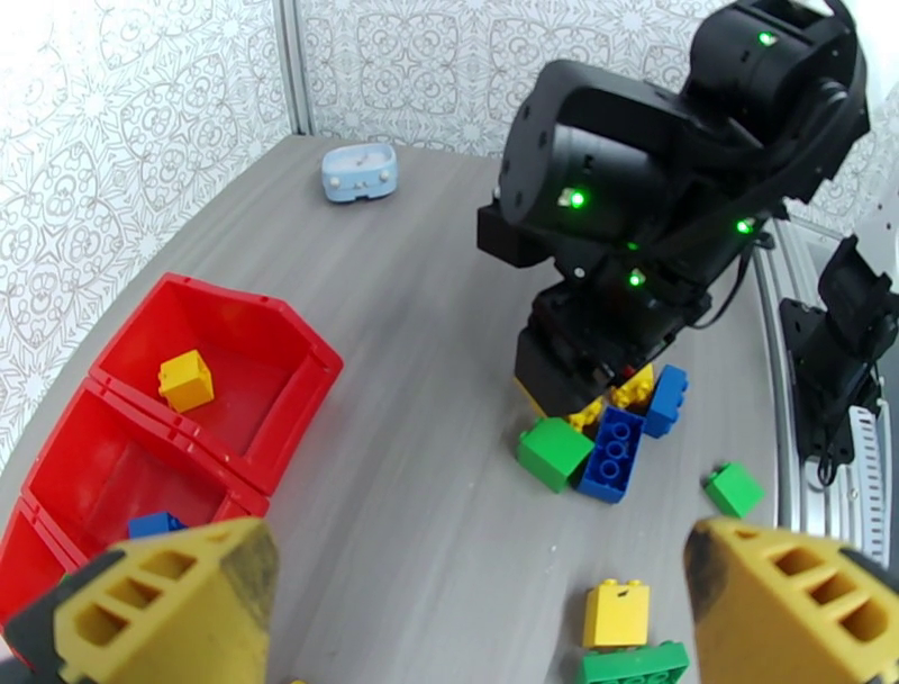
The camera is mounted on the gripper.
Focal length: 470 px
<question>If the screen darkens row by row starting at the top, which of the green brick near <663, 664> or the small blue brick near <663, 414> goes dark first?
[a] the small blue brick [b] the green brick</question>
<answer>a</answer>
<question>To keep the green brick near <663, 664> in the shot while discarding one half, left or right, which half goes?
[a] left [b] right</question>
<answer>a</answer>
